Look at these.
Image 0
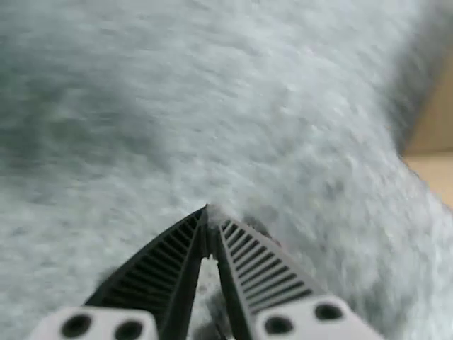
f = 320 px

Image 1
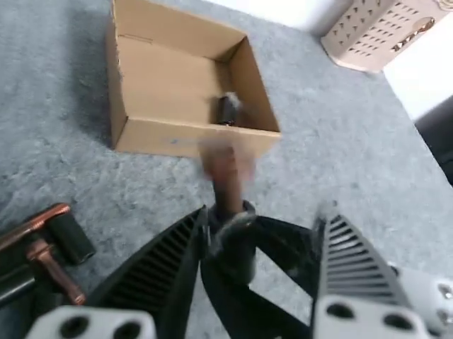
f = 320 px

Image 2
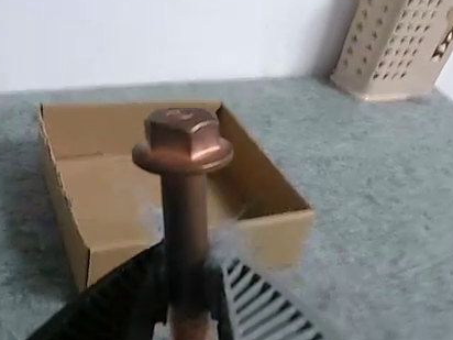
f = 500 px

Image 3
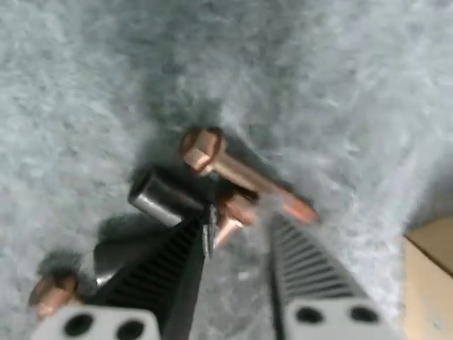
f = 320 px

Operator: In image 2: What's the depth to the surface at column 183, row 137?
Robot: 10.6cm
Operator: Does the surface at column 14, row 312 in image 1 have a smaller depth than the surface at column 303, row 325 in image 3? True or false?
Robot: false
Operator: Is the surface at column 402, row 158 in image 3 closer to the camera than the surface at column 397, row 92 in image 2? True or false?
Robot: true
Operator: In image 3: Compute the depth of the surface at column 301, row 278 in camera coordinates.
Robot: 8.0cm
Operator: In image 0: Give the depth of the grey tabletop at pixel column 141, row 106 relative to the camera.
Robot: 16.2cm
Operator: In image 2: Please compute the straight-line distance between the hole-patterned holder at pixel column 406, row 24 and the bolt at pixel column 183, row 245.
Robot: 55.3cm
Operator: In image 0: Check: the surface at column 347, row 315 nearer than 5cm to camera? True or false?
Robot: false
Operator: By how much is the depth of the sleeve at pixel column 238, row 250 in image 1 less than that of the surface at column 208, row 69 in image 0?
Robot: 5.1cm
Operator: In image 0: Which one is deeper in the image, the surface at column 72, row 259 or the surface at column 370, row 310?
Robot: the surface at column 370, row 310
